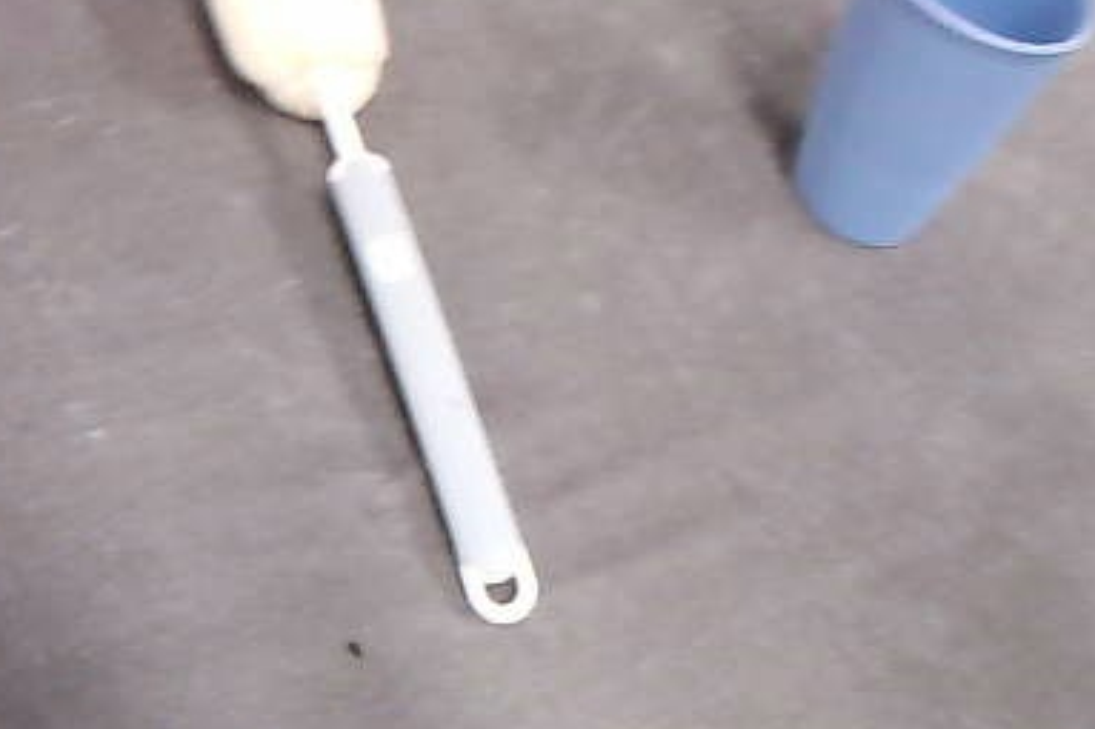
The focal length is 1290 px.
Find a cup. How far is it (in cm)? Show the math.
Pixel: (904, 90)
Opposite edges: (850, 1), (1002, 136)
Size in the image = √((1002 - 850)² + (136 - 1)²) = 203 px
Actual size ≈ 6.9 cm
Depth = focal length × actual size / size in the image = 1290 × 6.9 / 203 = 43.8 cm
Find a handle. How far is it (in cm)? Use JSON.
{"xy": [413, 330], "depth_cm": 39.1}
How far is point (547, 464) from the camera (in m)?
0.401
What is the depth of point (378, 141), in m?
0.447
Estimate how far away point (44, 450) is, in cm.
35.2
